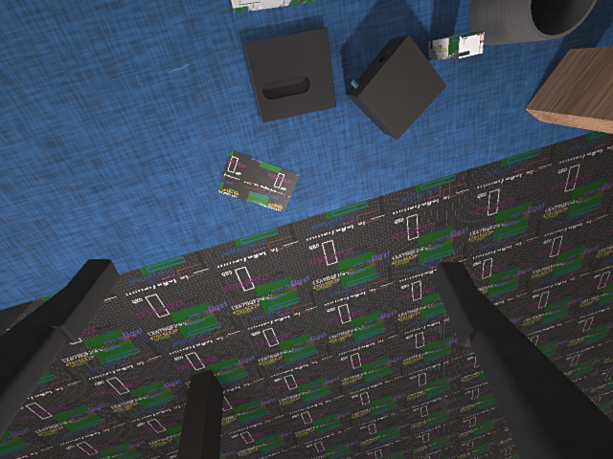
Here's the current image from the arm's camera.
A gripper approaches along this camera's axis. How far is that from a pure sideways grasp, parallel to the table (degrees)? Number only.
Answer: 60
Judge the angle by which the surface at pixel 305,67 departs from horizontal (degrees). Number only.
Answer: 0
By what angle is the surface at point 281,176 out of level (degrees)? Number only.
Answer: 0
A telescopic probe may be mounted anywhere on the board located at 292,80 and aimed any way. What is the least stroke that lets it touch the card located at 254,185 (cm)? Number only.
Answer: 4.2
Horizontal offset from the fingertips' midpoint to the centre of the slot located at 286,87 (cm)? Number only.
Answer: 5.3
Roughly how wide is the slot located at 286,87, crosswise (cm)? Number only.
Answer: 1.7
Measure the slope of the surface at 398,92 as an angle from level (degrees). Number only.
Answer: 0
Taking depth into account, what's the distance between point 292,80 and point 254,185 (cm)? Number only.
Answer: 12.4
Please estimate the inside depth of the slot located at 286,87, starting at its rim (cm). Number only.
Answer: 0.9
